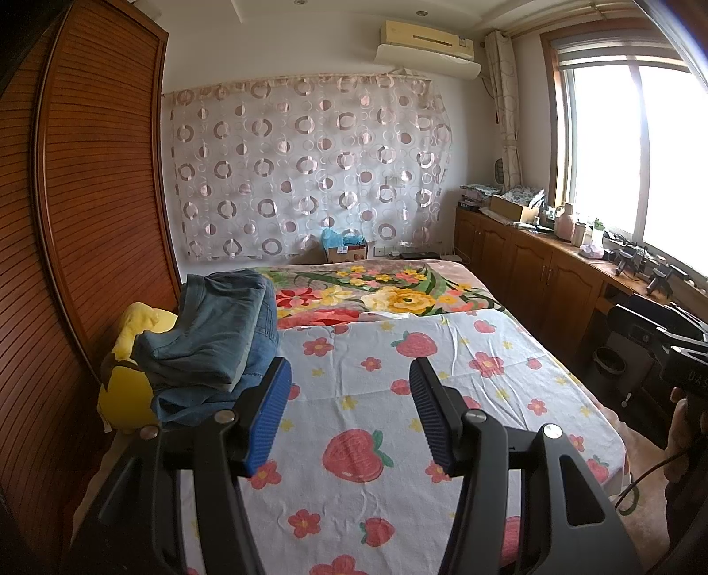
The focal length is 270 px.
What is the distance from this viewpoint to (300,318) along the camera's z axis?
104.6 cm

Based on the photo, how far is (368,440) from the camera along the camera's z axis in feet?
0.99

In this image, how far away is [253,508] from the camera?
0.685 ft

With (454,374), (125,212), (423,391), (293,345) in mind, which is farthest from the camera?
(125,212)

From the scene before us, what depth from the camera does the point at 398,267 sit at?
152.6 centimetres

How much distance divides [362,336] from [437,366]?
0.15 meters

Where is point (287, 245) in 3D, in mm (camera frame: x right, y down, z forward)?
(-516, -387, 2104)

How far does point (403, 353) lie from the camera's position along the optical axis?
1.506 feet

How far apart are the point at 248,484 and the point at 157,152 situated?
4.276 ft

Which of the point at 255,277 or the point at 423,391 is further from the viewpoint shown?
the point at 255,277

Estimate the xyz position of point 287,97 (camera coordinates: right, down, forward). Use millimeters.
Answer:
(-472, -1442, 1575)

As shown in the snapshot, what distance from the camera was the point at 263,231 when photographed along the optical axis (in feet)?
6.61

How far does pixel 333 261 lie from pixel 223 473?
6.431 feet

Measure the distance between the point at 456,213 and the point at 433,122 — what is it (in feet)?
2.70

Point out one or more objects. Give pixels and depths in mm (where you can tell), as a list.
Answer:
- floral blanket (390, 292): 1259 mm
- yellow plush toy (128, 376): 431 mm
- dark bin (611, 363)
- strawberry-print sheet (376, 398): 367 mm
- wooden slatted wardrobe (89, 199)

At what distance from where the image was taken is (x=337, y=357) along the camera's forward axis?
17.76 inches

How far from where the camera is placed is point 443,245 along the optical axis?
2283 mm

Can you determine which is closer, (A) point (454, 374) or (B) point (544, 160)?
(A) point (454, 374)
